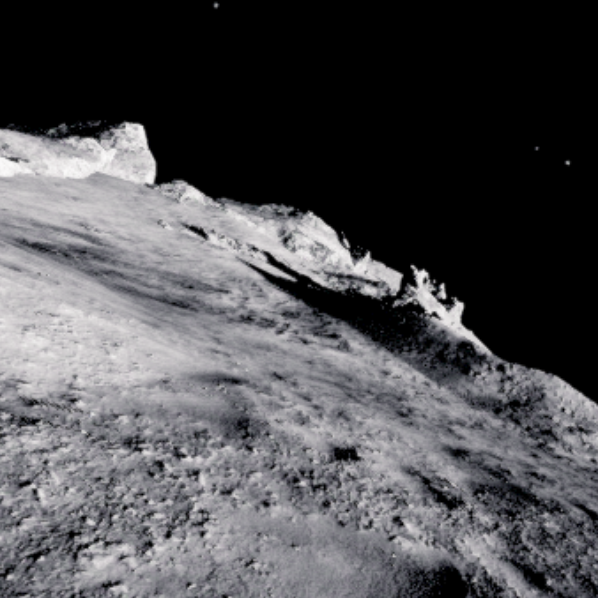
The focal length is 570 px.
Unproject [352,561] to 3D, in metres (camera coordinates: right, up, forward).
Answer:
(0.32, -1.57, 3.22)

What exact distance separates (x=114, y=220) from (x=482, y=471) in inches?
1128

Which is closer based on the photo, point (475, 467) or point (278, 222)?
point (475, 467)

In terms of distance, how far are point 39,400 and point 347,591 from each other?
266 centimetres

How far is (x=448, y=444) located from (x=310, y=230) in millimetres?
50461

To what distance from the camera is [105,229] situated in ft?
96.5

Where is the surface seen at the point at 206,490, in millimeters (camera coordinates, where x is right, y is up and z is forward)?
(-598, -1246, 3534)

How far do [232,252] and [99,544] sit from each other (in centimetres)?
3871

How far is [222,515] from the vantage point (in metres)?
3.27

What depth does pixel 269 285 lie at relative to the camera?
35.8 meters

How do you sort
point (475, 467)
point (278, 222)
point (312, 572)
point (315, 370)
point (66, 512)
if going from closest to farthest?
point (66, 512), point (312, 572), point (475, 467), point (315, 370), point (278, 222)

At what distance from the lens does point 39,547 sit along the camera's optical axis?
2413 millimetres

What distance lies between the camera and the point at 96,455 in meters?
3.53

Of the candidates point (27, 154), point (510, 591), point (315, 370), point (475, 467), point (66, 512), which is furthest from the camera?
point (27, 154)

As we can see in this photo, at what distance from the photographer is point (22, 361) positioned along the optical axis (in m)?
4.55

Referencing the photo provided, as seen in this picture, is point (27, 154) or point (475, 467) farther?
point (27, 154)

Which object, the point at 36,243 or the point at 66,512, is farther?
the point at 36,243

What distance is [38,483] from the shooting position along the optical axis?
295 cm

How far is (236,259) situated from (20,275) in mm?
32412

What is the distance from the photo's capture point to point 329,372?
14415 millimetres

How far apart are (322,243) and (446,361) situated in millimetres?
32120

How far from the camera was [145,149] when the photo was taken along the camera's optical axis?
2148 inches

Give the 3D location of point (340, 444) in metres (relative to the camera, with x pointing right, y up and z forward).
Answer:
(0.44, -1.56, 5.85)
